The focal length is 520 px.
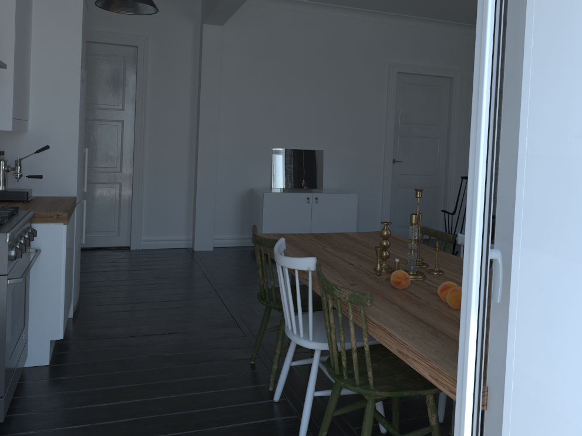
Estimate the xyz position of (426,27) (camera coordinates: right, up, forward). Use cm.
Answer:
(189, 265, 693)

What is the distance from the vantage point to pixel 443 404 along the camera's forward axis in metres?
2.66

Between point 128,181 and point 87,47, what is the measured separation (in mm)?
1574

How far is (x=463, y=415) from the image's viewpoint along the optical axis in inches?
49.2

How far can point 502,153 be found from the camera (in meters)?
14.9

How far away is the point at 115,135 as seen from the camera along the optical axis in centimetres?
590

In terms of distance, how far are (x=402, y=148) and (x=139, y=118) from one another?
3550 millimetres

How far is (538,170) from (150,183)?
12520mm

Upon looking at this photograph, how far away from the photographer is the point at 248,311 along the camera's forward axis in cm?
414

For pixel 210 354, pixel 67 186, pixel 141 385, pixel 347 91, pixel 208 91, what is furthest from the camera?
pixel 347 91

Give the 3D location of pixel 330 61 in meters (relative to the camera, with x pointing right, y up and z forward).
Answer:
(0.52, 2.04, 6.55)

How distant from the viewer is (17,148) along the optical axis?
11.6ft

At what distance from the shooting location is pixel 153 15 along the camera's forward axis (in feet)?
18.9

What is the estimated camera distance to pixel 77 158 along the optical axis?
3.68 m

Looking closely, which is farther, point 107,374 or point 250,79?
point 250,79

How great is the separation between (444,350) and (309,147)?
16.9 feet

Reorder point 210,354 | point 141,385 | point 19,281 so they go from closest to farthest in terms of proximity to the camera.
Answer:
point 19,281 → point 141,385 → point 210,354

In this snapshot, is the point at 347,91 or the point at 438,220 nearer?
the point at 347,91

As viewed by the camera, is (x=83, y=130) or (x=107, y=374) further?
(x=83, y=130)

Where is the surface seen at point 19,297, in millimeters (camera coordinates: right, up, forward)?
(-1369, -395, 2687)

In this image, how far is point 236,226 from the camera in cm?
649

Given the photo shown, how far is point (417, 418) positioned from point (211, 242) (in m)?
3.91

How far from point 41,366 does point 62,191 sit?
1210 millimetres
